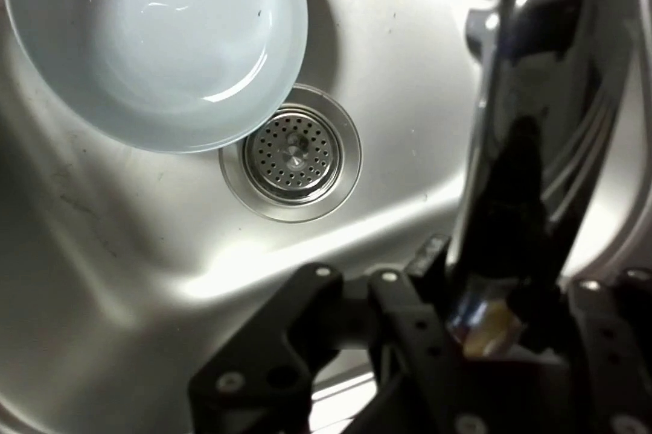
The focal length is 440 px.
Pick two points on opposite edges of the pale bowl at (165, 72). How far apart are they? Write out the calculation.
Real size ≈ 18.1 cm
Opposite edges: (41, 76), (297, 76)
Size in the image = 297 − 41 = 256 px
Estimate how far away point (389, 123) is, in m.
0.39
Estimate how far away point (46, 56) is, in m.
0.32
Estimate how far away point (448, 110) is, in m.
0.39
